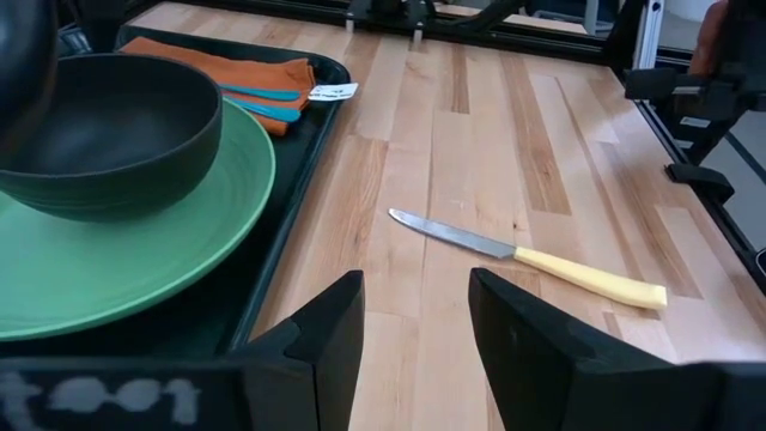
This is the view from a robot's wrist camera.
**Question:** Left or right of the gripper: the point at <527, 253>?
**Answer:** right

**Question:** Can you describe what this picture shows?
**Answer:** A gripper is over a wooden tabletop where a yellow-handled knife lies to the right of a dark tray holding a green plate, a dark bowl and an orange cloth with utensils.

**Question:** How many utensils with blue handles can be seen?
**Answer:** There are two utensils with blue handles.

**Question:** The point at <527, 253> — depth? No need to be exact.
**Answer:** 306 mm

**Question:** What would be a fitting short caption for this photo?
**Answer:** Knife beside a tray of dishes

